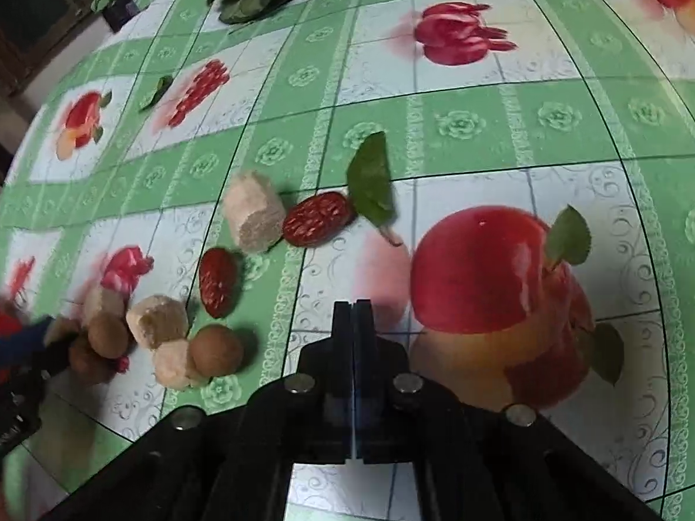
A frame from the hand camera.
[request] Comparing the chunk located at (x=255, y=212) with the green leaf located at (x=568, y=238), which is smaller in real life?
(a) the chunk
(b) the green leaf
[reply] (b) the green leaf
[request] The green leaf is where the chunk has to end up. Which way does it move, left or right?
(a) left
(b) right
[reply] (b) right
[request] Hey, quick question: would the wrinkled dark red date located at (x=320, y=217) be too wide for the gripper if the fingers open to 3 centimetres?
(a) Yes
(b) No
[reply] (b) No
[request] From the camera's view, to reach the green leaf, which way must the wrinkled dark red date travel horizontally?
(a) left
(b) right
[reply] (b) right
